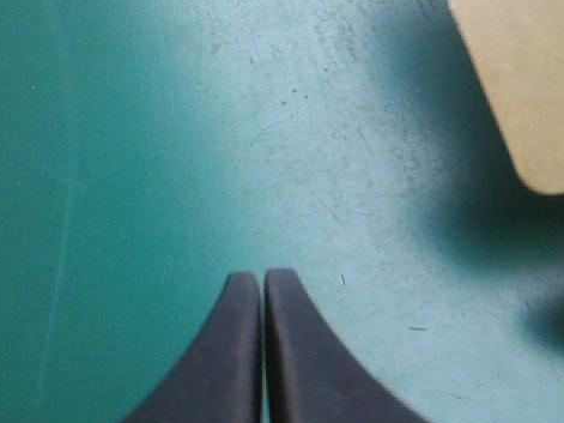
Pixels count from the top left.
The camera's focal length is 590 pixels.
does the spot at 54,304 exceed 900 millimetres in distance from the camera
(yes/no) no
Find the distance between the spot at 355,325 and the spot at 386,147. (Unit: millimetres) 125
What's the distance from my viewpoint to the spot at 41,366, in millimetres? 375
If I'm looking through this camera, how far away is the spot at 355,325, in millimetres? 369
